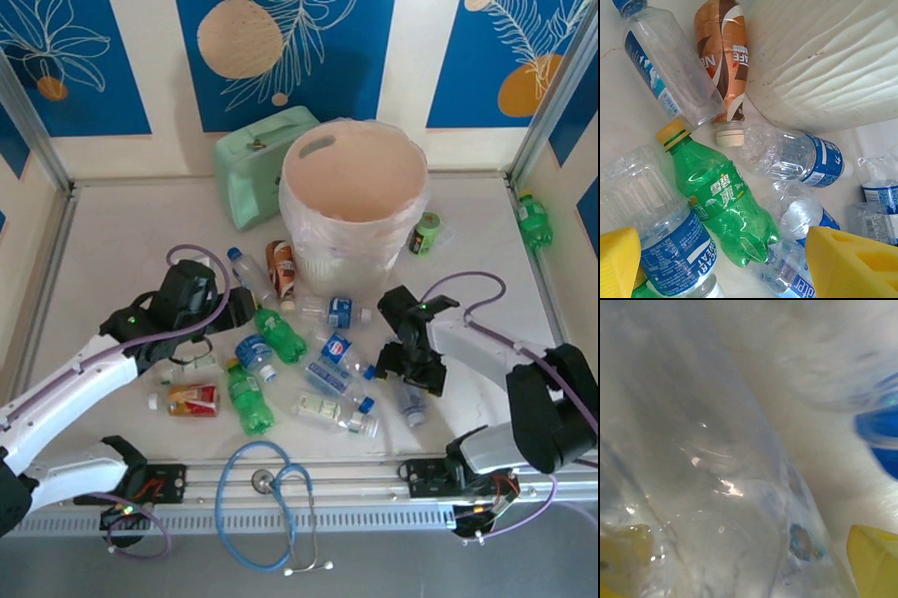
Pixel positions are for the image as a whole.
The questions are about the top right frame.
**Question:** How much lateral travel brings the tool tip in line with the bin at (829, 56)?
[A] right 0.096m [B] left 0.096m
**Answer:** A

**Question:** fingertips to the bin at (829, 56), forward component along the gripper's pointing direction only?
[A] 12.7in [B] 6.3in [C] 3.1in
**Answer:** B

